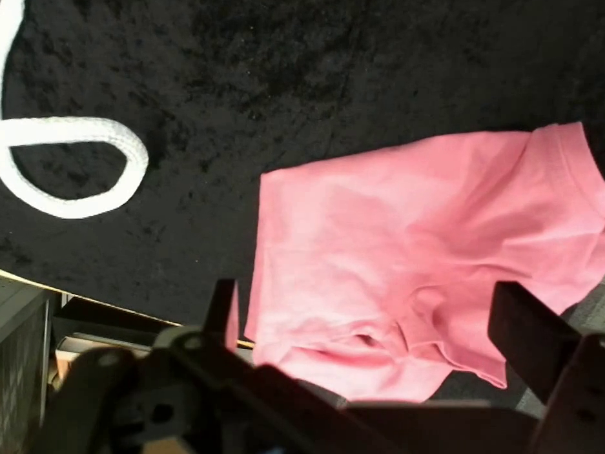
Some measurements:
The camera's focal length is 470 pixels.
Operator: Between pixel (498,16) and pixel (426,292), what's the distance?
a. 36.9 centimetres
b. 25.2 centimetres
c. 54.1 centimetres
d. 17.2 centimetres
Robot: d
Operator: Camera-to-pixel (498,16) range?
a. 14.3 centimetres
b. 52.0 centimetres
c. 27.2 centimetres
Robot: c
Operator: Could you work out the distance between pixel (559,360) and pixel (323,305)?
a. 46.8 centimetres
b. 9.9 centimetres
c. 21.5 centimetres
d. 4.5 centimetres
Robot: c
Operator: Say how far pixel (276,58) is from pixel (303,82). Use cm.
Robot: 2.2 centimetres.
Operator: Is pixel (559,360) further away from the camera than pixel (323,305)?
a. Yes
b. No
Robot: b
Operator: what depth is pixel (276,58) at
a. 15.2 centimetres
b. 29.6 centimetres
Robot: b
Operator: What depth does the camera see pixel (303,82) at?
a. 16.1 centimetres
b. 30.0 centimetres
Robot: b
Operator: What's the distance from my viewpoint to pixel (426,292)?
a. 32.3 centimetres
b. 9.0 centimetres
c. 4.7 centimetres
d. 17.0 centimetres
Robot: a
